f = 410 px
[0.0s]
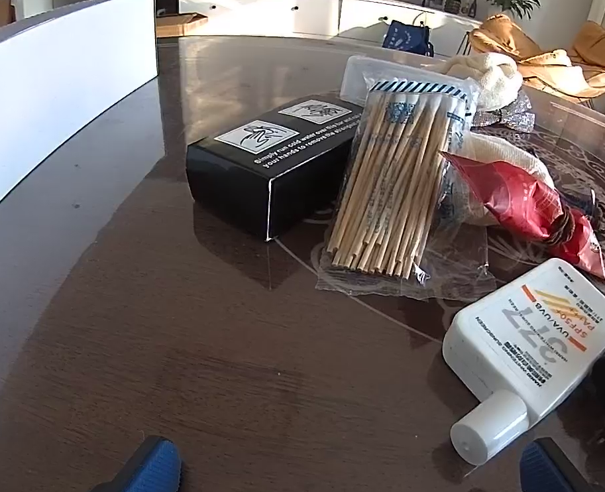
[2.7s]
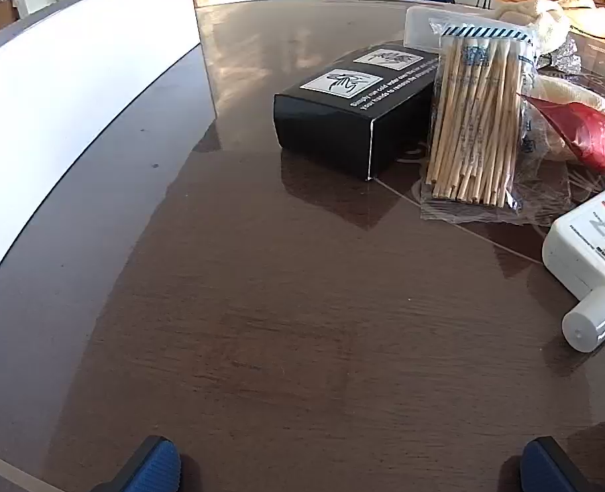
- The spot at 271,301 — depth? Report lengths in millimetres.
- Approximately 150 mm
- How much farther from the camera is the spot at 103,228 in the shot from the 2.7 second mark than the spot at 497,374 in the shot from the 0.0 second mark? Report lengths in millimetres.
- 74 mm
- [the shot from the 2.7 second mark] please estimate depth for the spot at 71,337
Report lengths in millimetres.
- Approximately 149 mm
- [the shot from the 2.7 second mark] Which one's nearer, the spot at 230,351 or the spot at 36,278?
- The spot at 230,351
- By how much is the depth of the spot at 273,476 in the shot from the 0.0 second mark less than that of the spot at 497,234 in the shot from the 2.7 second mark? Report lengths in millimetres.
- 56 mm
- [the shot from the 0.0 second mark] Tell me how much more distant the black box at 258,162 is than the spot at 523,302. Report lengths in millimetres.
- Approximately 36 mm
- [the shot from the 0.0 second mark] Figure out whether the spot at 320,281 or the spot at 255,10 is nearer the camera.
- The spot at 320,281
